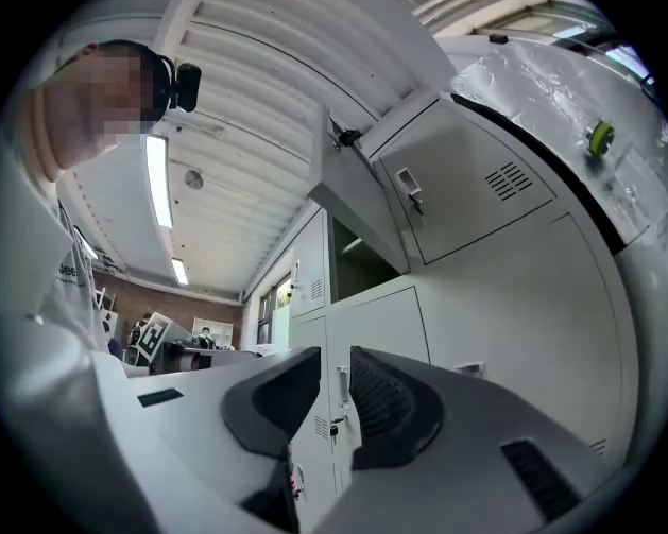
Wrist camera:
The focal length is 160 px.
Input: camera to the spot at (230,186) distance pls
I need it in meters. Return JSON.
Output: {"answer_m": 1.60}
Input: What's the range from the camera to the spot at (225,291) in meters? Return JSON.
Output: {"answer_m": 4.36}
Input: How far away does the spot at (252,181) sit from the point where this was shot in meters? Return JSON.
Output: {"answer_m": 1.60}
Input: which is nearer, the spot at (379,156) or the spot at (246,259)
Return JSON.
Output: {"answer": "spot at (379,156)"}
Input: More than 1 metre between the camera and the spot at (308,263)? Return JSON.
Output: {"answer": false}
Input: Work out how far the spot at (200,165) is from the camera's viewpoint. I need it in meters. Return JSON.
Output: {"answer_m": 1.28}
